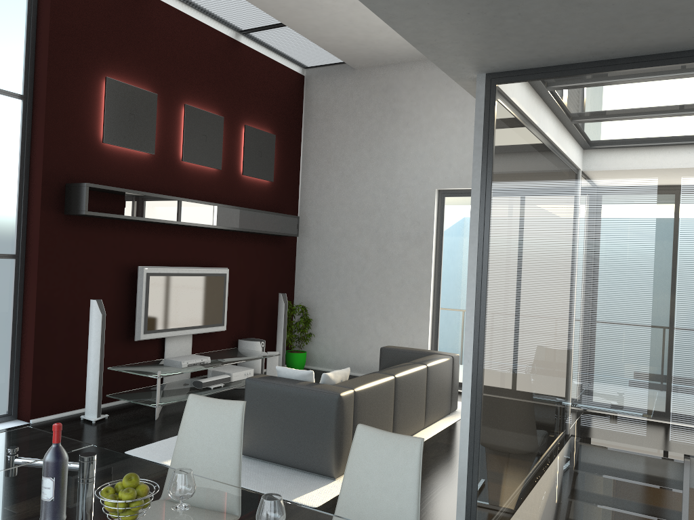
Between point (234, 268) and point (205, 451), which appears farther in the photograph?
point (234, 268)

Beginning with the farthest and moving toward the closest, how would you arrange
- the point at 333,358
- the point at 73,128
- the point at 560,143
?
the point at 333,358 → the point at 73,128 → the point at 560,143

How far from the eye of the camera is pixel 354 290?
880cm

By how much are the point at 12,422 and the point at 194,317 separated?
2205 mm

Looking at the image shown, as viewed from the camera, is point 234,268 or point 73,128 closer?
point 73,128

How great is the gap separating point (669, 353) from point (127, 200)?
16.8ft

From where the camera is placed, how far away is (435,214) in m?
8.23

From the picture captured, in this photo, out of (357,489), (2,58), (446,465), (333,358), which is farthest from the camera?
(333,358)

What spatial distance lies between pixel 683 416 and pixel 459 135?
5.83m

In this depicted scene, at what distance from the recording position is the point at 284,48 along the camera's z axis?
8.48 meters

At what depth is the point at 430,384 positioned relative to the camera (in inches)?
239

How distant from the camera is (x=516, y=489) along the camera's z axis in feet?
10.2

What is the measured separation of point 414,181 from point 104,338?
179 inches

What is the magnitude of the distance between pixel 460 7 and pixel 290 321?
6704 mm

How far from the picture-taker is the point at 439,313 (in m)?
8.25

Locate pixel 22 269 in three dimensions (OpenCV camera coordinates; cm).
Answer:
(-308, 9, 570)

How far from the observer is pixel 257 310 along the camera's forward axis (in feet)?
28.0

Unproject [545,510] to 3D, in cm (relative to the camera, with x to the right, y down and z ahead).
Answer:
(100, 126, 304)

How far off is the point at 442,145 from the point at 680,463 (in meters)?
5.97

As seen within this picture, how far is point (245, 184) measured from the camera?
819 centimetres

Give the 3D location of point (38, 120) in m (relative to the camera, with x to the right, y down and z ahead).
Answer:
(-2.91, -1.31, 5.67)

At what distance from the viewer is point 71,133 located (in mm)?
5876

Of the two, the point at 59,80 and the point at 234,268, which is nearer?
the point at 59,80
